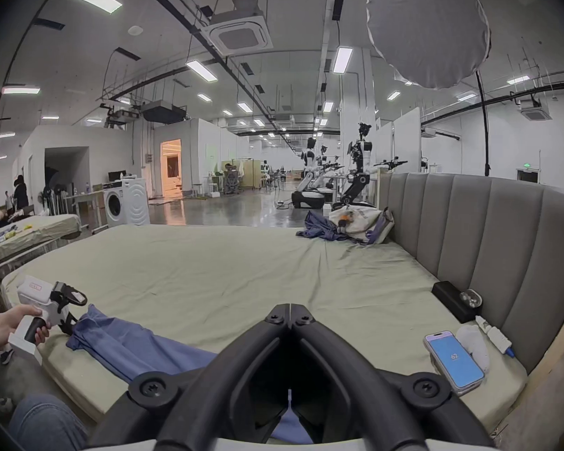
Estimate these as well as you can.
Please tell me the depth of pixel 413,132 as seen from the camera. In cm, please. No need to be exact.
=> 216
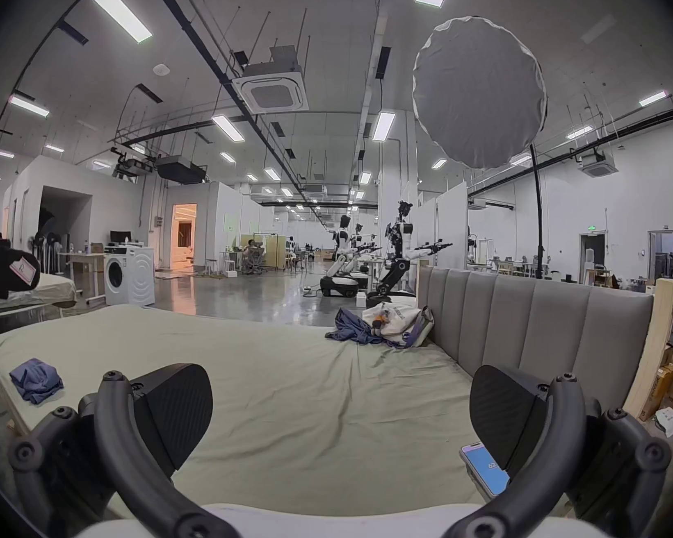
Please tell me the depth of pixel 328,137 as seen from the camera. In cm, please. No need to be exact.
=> 678
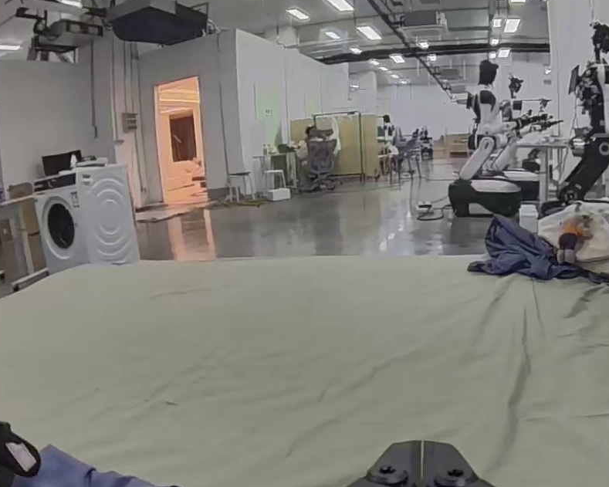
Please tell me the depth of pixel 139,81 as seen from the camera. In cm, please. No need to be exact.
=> 790
